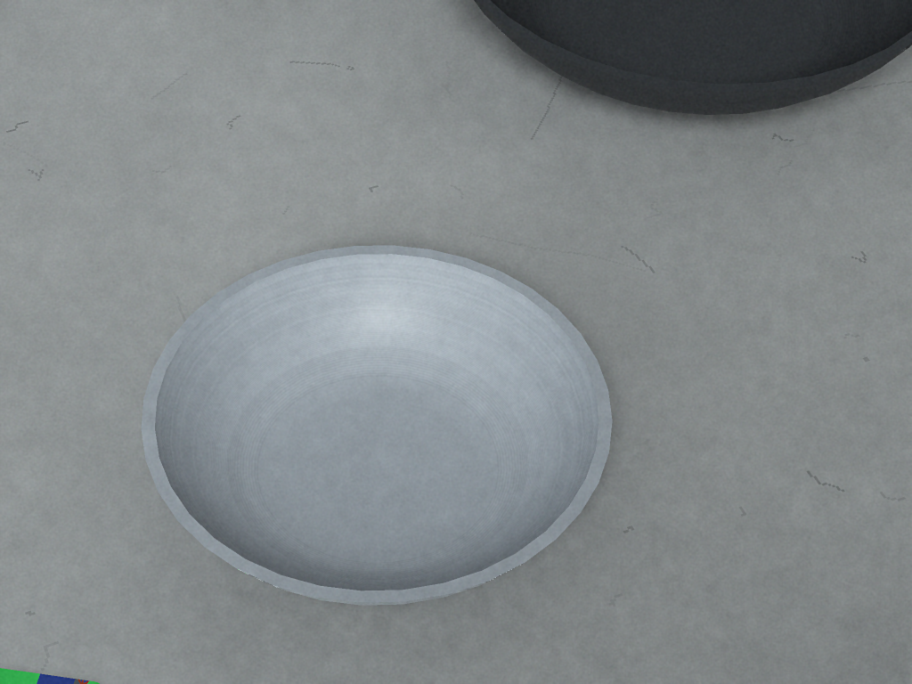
Question: Give me the range from the camera to the bowl at pixel (376, 424).
Answer: 46.3 centimetres

Question: how far between the spot at (442, 256) and the spot at (838, 18)
Answer: 16.6 centimetres

Question: Need to know the nearer one: the spot at (543, 652) or the spot at (733, 293).
Answer: the spot at (543, 652)

Question: For this image, is the camera closer to the spot at (442, 256) or not, when compared with the spot at (838, 18)? Reply YES or NO.
Answer: YES

Question: Could you check which is nearer to the camera, the spot at (158, 60) or the spot at (459, 529)?
Answer: the spot at (459, 529)

Question: Please report the distance between the lens and the spot at (700, 40).
Answer: 56.4 centimetres

